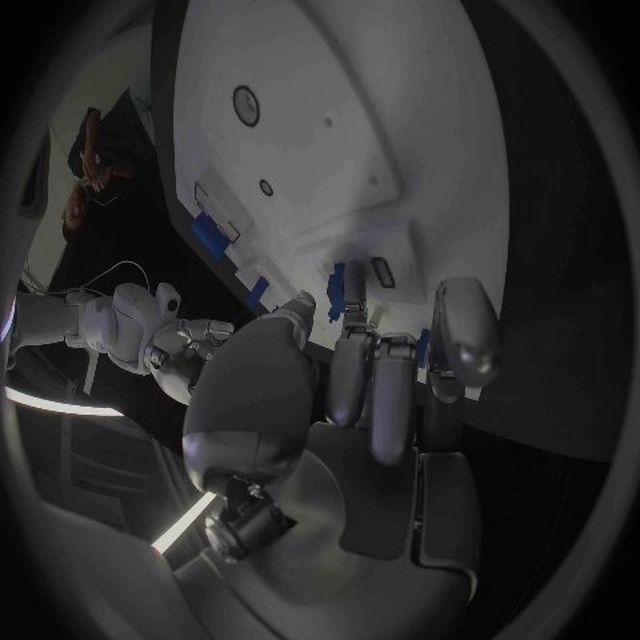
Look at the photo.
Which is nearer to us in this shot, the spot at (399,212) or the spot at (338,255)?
spot at (399,212)
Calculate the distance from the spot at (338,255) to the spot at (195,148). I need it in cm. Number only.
17.6
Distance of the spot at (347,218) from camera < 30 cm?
Yes
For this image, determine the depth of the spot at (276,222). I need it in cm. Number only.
14.2
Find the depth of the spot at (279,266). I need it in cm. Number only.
22.1
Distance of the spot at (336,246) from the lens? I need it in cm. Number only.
12.6
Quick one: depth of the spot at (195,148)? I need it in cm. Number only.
12.5
